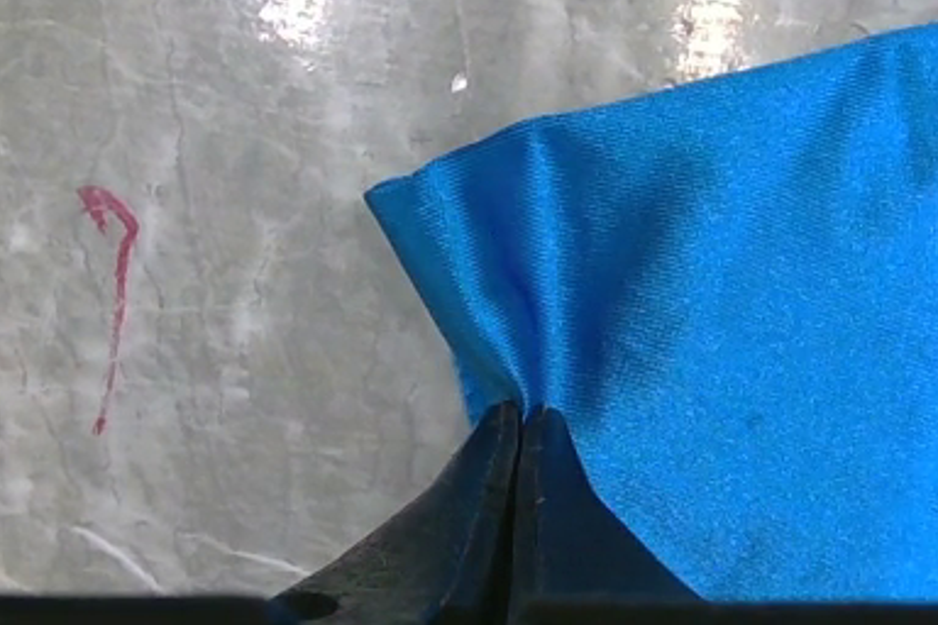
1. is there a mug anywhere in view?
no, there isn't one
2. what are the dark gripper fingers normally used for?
grabbing and holding things
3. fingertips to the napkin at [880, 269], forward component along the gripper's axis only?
approximately 1.0 in
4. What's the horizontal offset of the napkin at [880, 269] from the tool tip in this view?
2.3 in to the right
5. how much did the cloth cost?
can't tell its price from a photo.
